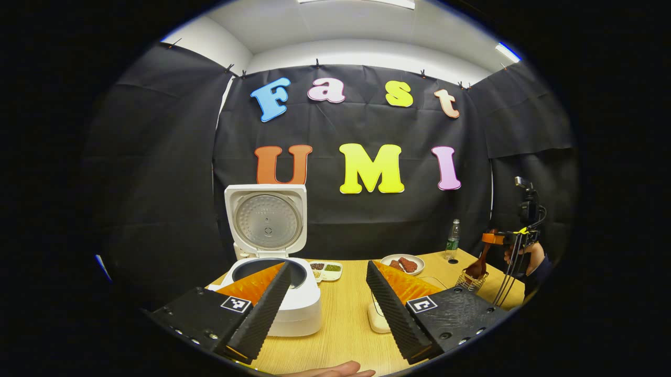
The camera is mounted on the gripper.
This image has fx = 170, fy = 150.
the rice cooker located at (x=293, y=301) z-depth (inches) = 9.0
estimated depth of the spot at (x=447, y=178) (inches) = 30.5
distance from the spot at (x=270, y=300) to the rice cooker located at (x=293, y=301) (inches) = 8.2
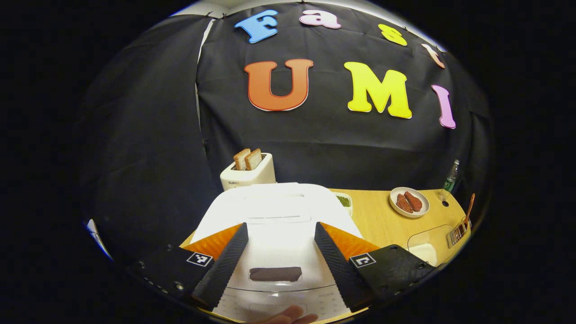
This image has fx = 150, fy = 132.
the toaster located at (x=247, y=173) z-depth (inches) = 15.0
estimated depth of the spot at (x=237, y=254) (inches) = 4.0
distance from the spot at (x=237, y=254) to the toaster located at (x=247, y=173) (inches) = 11.6
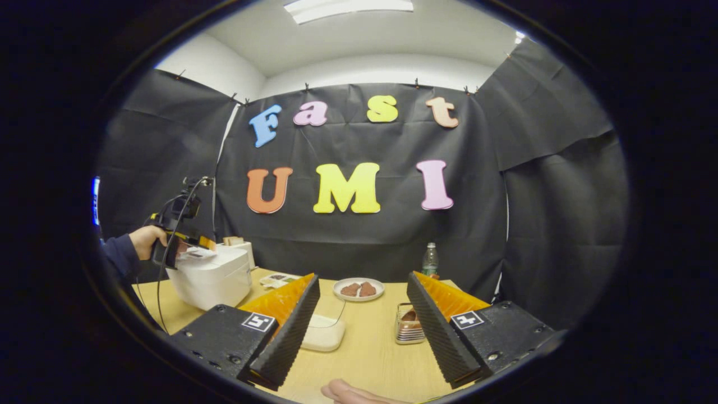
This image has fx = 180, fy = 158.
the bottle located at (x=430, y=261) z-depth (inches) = 25.1
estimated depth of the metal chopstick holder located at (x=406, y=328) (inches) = 11.1
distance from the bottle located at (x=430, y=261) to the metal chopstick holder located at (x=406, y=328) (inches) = 15.7
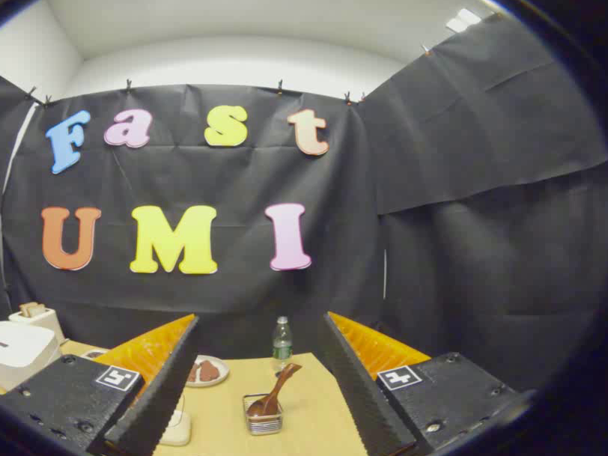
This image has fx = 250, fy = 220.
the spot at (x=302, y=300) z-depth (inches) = 38.3
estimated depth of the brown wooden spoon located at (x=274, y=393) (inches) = 15.8
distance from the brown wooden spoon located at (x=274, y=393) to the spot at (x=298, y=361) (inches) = 15.3
